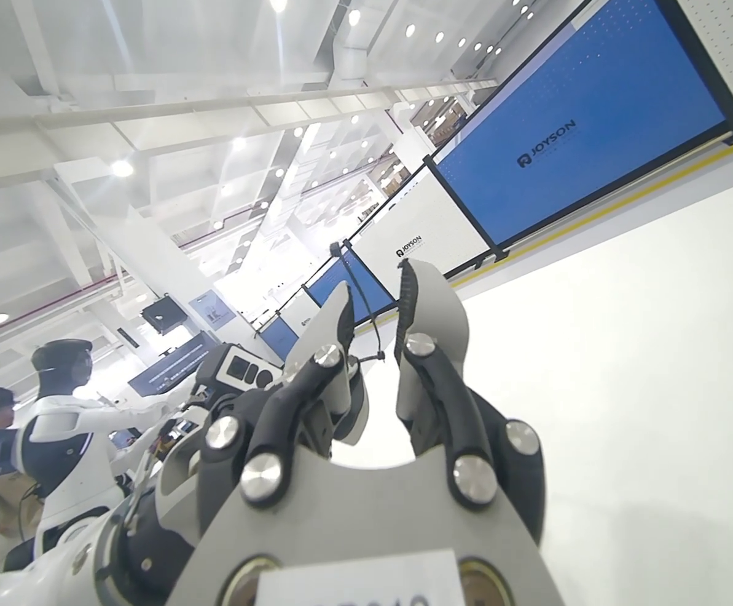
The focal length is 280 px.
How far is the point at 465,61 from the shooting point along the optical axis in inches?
205.25

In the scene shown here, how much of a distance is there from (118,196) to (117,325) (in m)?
2.17

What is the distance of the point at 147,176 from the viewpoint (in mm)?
3396

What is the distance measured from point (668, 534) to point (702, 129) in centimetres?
220.3

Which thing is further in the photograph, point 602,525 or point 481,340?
point 481,340

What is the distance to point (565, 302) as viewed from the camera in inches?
13.36

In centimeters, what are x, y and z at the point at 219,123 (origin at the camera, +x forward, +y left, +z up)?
(318.3, 168.6, 209.4)

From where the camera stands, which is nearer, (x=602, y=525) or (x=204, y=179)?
(x=602, y=525)

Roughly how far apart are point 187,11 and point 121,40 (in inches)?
23.70

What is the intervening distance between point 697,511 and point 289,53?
180.49 inches

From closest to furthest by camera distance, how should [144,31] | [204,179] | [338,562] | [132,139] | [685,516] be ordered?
1. [338,562]
2. [685,516]
3. [144,31]
4. [132,139]
5. [204,179]

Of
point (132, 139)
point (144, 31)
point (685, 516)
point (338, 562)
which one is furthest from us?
point (132, 139)

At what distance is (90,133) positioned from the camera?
2.58 metres

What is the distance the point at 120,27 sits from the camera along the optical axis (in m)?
2.24

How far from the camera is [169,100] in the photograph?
2.98 m

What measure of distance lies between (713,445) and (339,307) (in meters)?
0.23

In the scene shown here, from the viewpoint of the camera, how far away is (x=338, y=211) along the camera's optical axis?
5.95 meters

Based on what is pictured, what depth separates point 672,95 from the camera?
3.915 ft

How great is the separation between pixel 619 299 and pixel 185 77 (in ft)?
13.51

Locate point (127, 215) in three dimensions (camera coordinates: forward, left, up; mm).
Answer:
(3392, 2754, 1049)

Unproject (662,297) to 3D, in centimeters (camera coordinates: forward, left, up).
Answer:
(24.2, -29.1, 0.6)

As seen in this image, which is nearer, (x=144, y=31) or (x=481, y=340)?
(x=481, y=340)

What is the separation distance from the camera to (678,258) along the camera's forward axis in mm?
260
